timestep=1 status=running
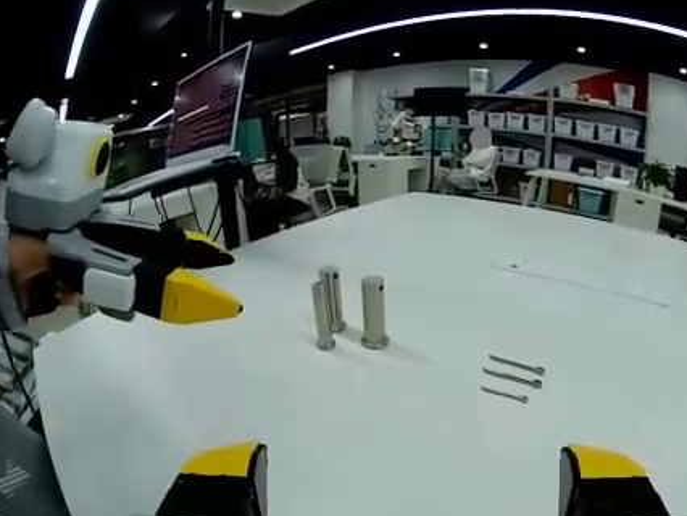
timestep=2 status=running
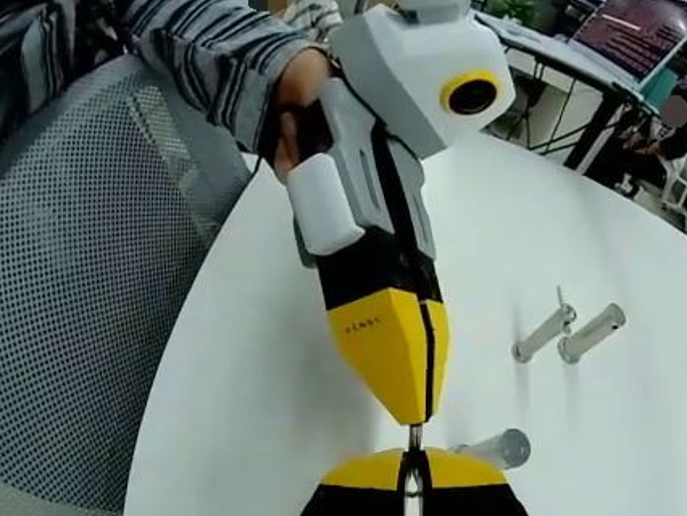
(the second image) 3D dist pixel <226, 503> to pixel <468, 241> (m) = 0.28
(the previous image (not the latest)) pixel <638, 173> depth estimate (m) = 3.29
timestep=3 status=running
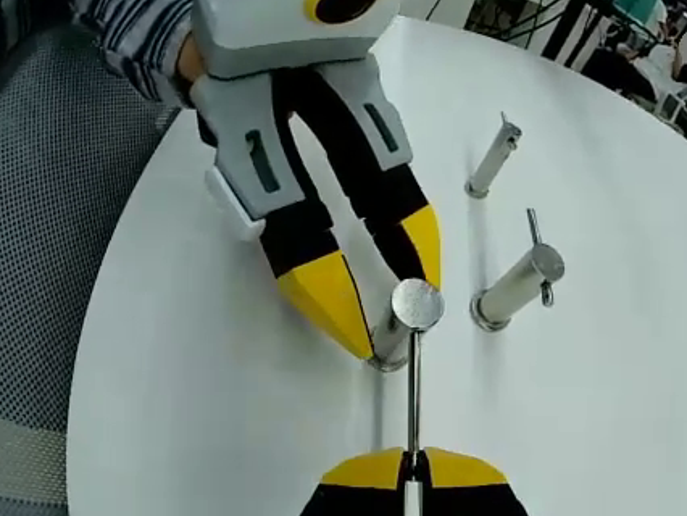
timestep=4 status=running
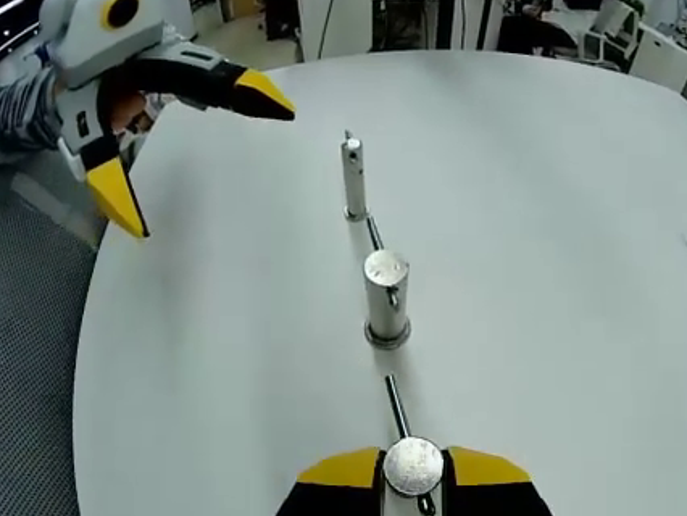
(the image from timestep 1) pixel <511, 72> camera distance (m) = 4.48
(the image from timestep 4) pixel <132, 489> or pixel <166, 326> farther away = pixel <166, 326>
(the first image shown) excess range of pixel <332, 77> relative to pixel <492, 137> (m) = 1.44
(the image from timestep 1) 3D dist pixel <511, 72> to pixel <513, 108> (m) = 0.74
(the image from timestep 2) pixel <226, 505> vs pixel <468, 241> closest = pixel <226, 505>
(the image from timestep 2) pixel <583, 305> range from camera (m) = 0.27
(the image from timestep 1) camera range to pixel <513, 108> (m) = 4.41
